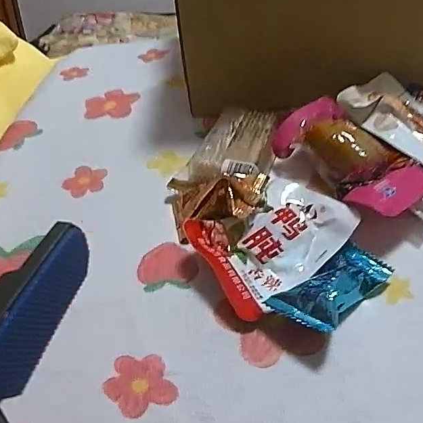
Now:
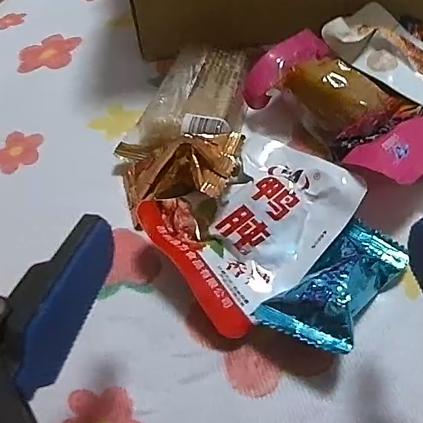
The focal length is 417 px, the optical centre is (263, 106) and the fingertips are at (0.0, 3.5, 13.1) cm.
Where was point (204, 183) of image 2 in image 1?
[236, 208]
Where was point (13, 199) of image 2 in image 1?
[81, 216]
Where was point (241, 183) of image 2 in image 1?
[264, 212]
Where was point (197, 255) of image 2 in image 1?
[226, 260]
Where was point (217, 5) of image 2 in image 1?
[254, 74]
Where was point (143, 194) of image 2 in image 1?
[188, 216]
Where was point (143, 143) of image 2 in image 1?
[190, 179]
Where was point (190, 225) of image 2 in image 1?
[223, 240]
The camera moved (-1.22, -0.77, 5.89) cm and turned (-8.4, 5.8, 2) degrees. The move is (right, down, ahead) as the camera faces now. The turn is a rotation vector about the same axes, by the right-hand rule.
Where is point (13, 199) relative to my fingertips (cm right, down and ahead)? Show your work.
Same point in image 1: (81, 216)
Lens distortion: noticeable, but triangulation still works here
Without the rotation = (81, 216) rotated by (8.4, -5.8, -2) degrees = (38, 163)
Disparity in y = 163 - 199 = -36 px
Pixels from centre = 163 - 106 = 57 px
Depth = (focal length * move down - pixels from centre * move ahead) / disparity = (417 * (-0.77) - 57 * 5.89) / (-36) = (-321.09 - 335.73) / (-36) = -656.82 / (-36) = 18.2 cm
Right of the camera ~ -12.8 cm
Down from the camera ~ 4.8 cm
Offset = (right, down, depth) - fingertips = (-12.8, 4.8, 18.2) - (0.0, 3.5, 13.1) = (-12.8, 1.3, 5.1) cm
Between the fingers? no
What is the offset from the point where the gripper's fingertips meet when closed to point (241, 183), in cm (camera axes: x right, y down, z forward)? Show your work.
Same point in image 1: (264, 212)
Lens distortion: small
Without the rotation = (264, 212) rotated by (8.4, -5.8, -2) degrees = (225, 150)
Disparity in y = 150 - 183 = -33 px
Pixels from centre = 150 - 106 = 44 px
Depth = (focal length * move down - pixels from centre * move ahead) / disparity = (417 * (-0.77) - 44 * 5.89) / (-33) = (-321.09 - 259.16) / (-33) = -580.25 / (-33) = 17.6 cm
Right of the camera = (x - centre x) * depth / focal length = (241 - 263) * 17.6 / 417 = -0.9 cm
Down from the camera = (y - centre y) * depth / focal length = (183 - 106) * 17.6 / 417 = 3.2 cm
Offset = (right, down, depth) - fingertips = (-0.9, 3.2, 17.6) - (0.0, 3.5, 13.1) = (-0.9, -0.3, 4.5) cm
Between the fingers? no
